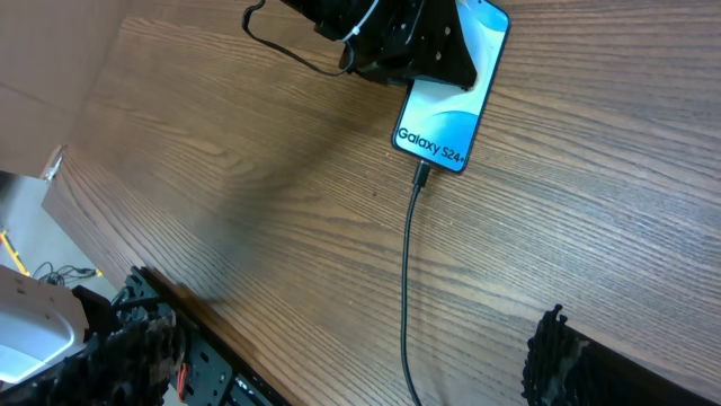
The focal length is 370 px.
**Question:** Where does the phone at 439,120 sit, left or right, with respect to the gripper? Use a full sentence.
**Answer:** To bring the tool in line with the phone at 439,120, nudge it right.

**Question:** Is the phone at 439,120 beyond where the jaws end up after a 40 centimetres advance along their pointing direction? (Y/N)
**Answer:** N

